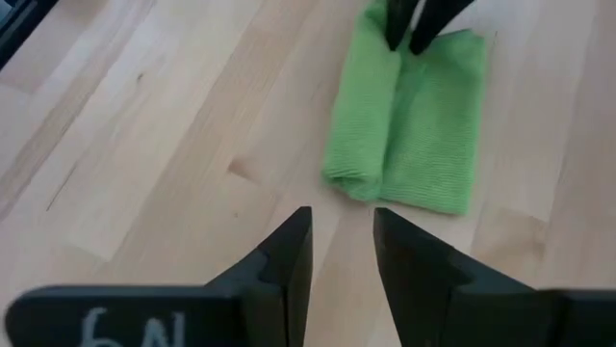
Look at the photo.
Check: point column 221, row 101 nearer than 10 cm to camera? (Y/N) N.
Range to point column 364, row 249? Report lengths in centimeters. That's 23.0 cm.
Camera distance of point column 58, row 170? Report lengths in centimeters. Depth: 24.9 cm.
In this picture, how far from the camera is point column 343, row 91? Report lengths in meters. 0.243 m or so.
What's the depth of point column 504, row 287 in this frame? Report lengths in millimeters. I'd estimate 61 mm.
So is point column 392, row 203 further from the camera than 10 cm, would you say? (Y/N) Y.
